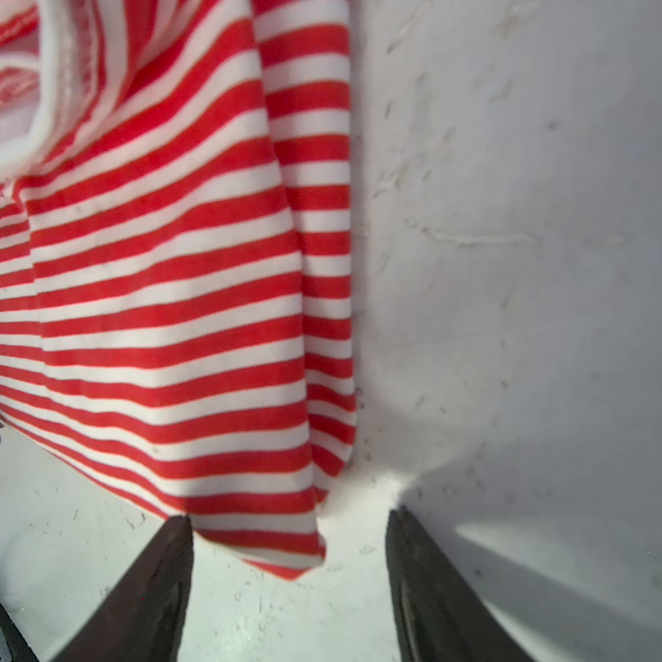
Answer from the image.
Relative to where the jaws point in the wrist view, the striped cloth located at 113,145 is 8 centimetres up.
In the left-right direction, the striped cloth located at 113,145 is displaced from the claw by 4 centimetres to the left.
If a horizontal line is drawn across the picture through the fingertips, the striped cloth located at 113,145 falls above it.
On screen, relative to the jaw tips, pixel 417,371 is higher.
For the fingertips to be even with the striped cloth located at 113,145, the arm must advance 4 centimetres.
